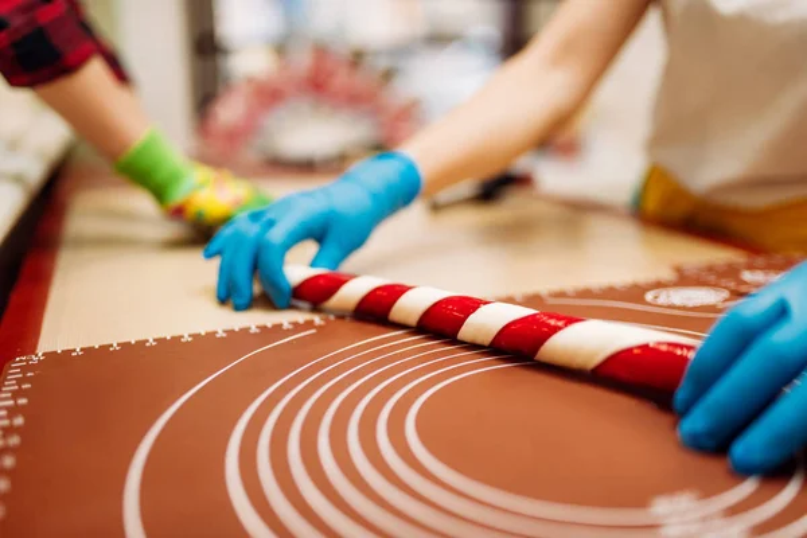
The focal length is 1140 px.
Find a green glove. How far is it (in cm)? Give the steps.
Position in the image: (187, 183)
Endpoints: (123, 156), (265, 205)
Span in pixels = √((265 − 123)² + (205 − 156)²) = 150 px
Real span ≈ 16.6 cm
Depth = focal length × real span ÷ span in pixels = 1140 × 16.6 ÷ 150 = 126.2 cm
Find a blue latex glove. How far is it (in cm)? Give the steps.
Position in the image: (315, 222)
Endpoints: (218, 279), (414, 168)
Span in pixels = √((414 − 218)² + (279 − 168)²) = 225 px
Real span ≈ 20.7 cm
Depth = focal length × real span ÷ span in pixels = 1140 × 20.7 ÷ 225 = 104.9 cm
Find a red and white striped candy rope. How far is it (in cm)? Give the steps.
Position in the image: (507, 326)
Endpoints: (289, 281), (685, 366)
Span in pixels = √((685 − 289)² + (366 − 281)²) = 405 px
Real span ≈ 29.9 cm
Depth = focal length × real span ÷ span in pixels = 1140 × 29.9 ÷ 405 = 84.2 cm
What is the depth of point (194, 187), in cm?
125.9
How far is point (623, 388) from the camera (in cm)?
80.1
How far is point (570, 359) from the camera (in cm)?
81.3
